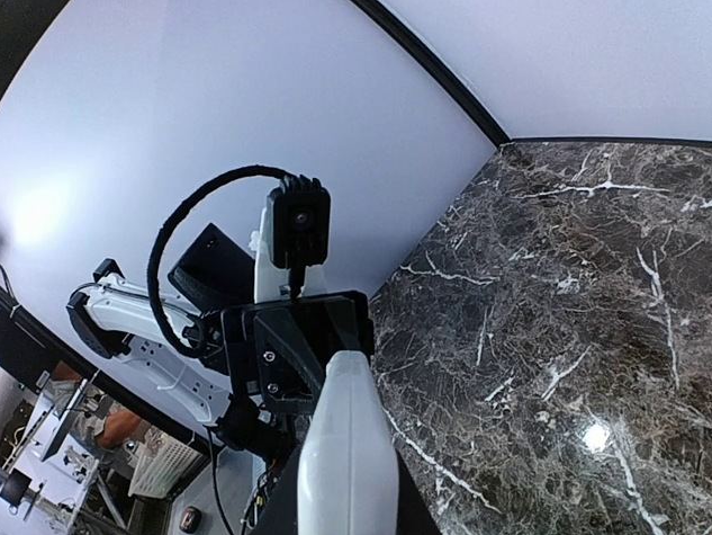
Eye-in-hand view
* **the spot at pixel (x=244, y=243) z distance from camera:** 74 centimeters.
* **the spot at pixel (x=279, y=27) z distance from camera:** 66 centimeters.
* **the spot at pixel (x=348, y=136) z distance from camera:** 74 centimeters.
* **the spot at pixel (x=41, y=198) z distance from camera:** 62 centimeters.
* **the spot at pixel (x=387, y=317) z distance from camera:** 68 centimeters.
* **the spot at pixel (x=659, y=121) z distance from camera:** 39 centimeters.
